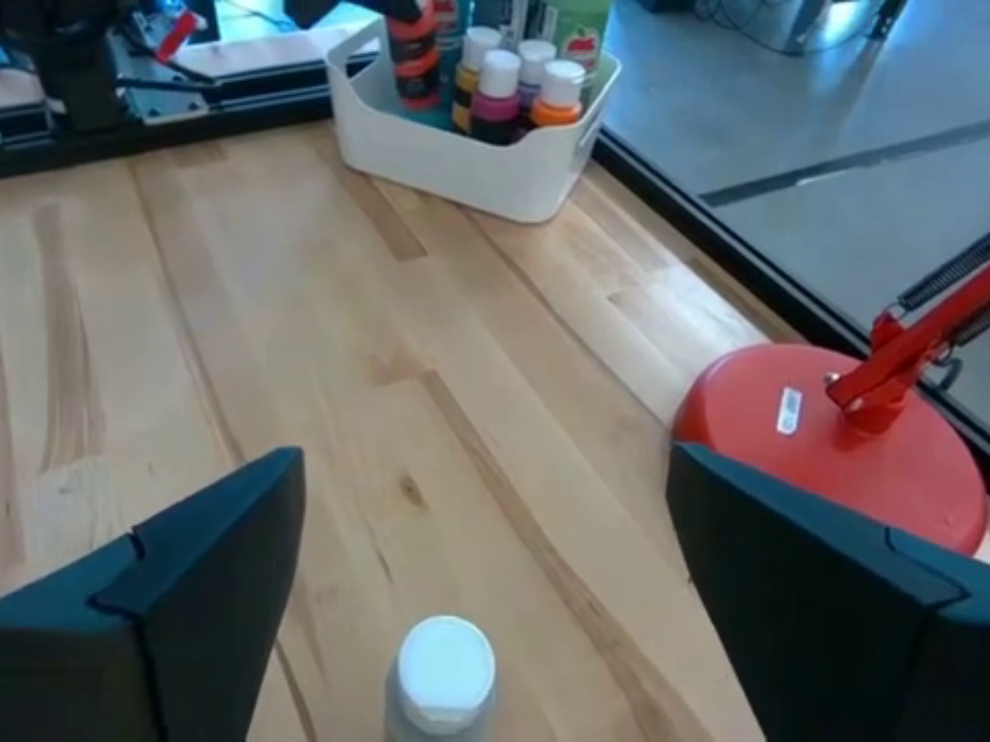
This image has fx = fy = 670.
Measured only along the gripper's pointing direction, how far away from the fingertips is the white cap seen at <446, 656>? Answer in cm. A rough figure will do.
5 centimetres
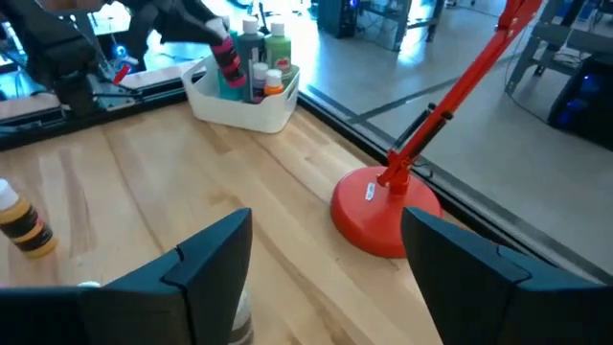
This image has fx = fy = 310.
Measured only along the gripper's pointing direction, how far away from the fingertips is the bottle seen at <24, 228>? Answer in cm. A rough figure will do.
19 centimetres
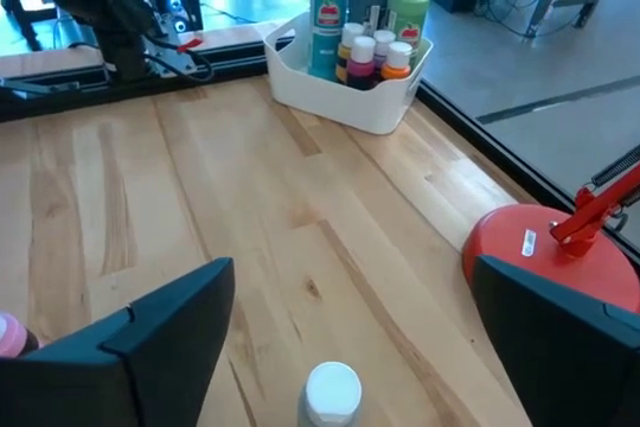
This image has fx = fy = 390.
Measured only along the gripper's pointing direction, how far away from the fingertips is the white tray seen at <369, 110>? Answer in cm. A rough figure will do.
39 centimetres
